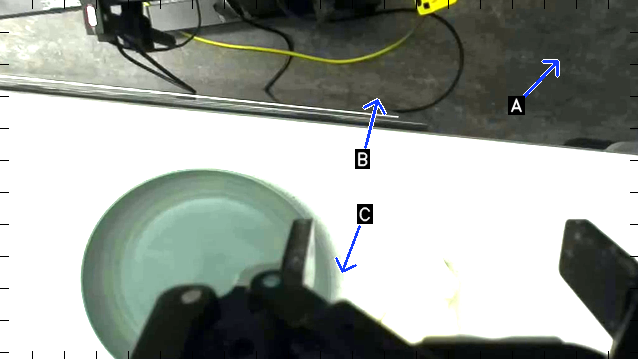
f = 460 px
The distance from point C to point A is 1.06 metres.
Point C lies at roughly 0.51 metres from the camera.
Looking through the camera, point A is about 1.24 metres away.
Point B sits 1.28 metres from the camera.
